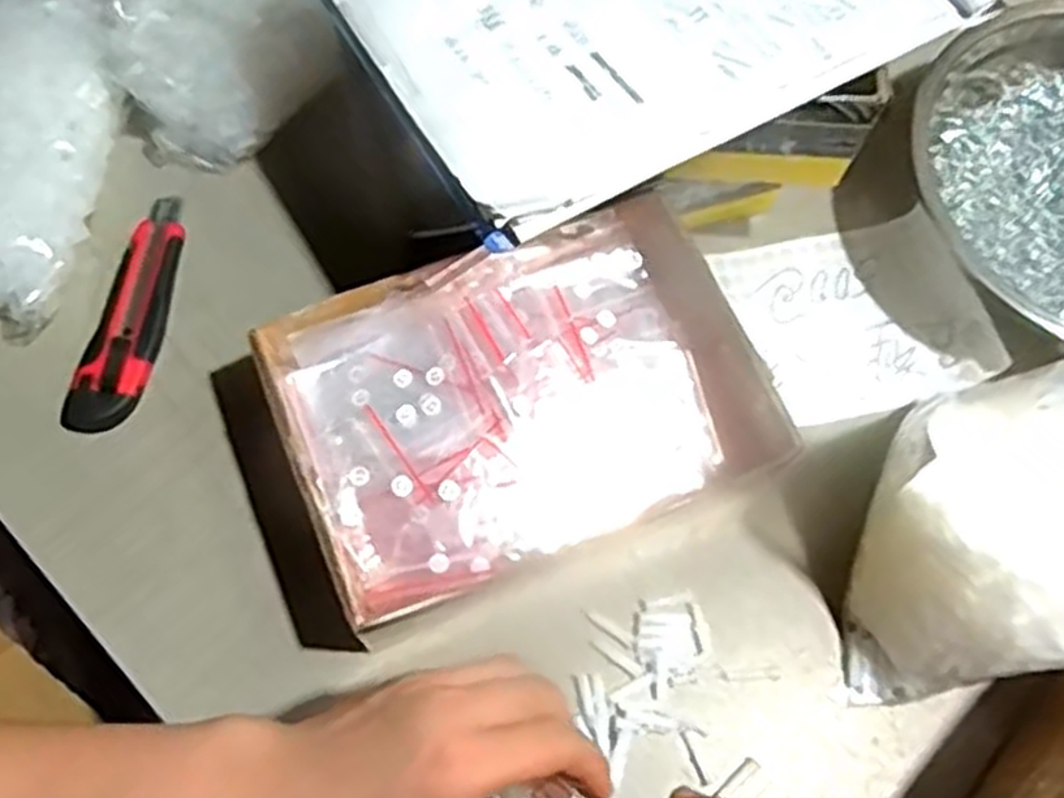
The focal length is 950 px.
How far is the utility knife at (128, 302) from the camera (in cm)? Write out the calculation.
Edges: (179, 198), (82, 434)
Physical span across the view: about 15.5 cm
Apparent span = sqrt((179 - 82)^2 + (434 - 198)^2) = 255 px
Distance from the camera = focal length * physical span / apparent span = 950 * 15.5 / 255 = 57.7 cm
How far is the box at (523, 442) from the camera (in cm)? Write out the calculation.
Edges: (299, 492), (737, 317)
Physical span across the view: about 26.4 cm
Apparent span = sqrt((737 - 299)^2 + (492 - 317)^2) = 472 px
Distance from the camera = focal length * physical span / apparent span = 950 * 26.4 / 472 = 53.1 cm
